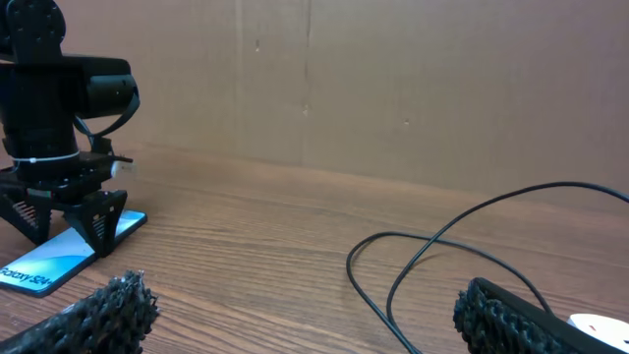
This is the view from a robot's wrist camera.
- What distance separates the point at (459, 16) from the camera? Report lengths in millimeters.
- 500mm
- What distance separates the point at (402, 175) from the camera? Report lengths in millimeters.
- 614mm
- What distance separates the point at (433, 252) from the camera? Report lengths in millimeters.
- 419mm
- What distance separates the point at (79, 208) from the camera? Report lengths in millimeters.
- 333mm
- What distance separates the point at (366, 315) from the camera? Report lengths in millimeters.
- 321mm
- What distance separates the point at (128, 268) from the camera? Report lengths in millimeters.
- 363mm
